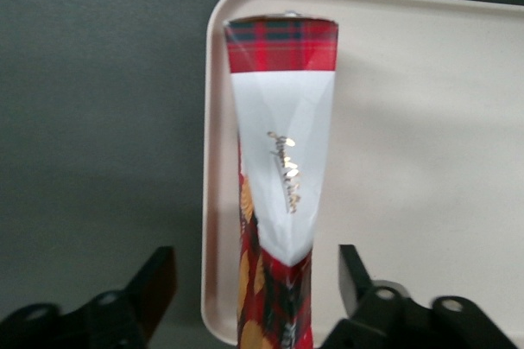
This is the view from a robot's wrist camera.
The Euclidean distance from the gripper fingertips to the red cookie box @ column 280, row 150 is 6 centimeters.
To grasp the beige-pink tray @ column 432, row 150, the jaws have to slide right.
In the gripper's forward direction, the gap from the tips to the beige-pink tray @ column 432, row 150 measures 8 centimeters.
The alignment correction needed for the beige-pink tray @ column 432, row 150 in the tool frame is 12 centimeters right and 4 centimeters up.
